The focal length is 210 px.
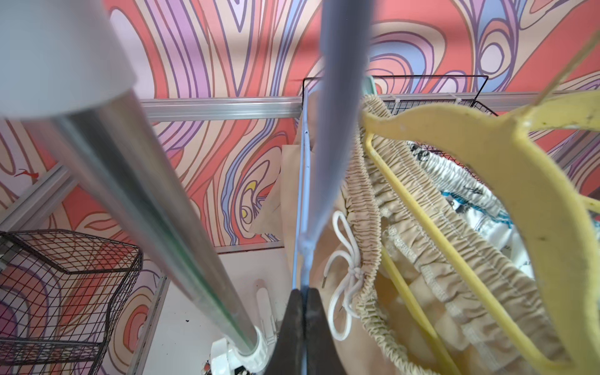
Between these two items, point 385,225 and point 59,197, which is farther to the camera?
point 59,197

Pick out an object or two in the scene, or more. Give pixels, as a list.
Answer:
- pale blue hanger (337, 123)

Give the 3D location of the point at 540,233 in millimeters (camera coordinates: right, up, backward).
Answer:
(98, -19, -85)

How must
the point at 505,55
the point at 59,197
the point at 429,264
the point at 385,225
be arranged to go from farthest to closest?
the point at 505,55 → the point at 59,197 → the point at 385,225 → the point at 429,264

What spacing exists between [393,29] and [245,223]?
58.4 centimetres

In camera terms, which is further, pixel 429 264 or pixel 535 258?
pixel 429 264

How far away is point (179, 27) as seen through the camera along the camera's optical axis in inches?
13.20

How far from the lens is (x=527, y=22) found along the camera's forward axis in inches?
15.45

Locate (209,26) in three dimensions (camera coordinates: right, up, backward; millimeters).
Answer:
(-150, 242, -341)

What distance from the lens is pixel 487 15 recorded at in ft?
1.246

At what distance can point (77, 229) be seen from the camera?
41.0 cm

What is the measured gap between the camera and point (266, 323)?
528 mm

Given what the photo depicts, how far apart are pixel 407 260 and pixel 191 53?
43.0 centimetres

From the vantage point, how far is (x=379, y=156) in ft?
0.539

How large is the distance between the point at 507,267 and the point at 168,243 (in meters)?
0.168

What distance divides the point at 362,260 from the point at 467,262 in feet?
0.219

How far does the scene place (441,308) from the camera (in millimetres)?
140

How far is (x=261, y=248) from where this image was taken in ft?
2.309
